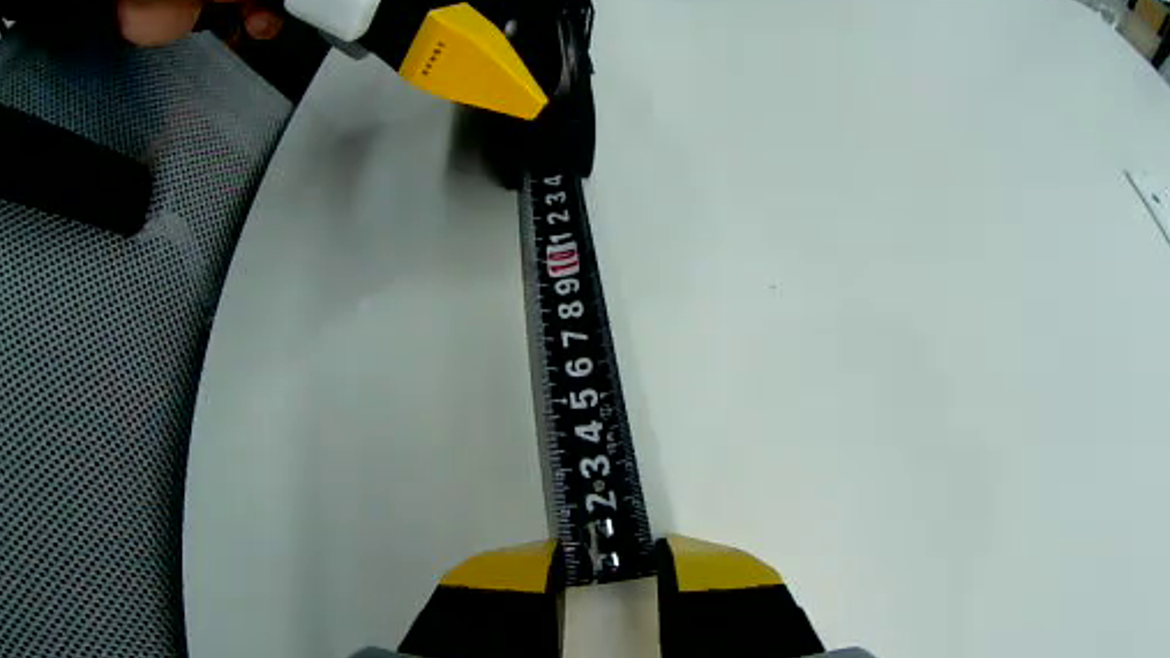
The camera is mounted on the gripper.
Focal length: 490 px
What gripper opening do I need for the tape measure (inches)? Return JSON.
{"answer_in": 1.0}
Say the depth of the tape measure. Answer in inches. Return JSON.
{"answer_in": 4.8}
